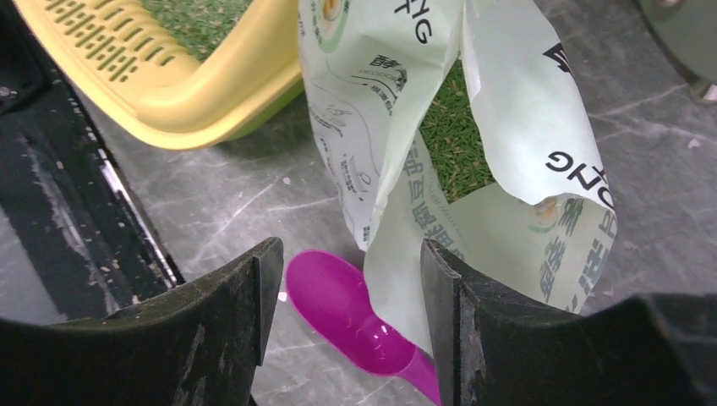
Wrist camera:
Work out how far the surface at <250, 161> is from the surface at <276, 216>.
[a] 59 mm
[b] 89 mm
a
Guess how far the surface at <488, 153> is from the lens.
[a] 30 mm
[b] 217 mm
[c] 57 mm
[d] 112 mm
d
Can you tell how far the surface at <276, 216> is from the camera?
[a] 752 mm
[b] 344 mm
b
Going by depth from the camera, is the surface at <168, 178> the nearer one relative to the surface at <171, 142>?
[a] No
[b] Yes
a
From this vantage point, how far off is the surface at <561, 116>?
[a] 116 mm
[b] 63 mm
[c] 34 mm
a
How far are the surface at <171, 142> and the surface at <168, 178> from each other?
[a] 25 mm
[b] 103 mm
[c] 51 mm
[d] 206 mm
b
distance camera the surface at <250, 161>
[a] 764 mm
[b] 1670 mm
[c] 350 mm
c
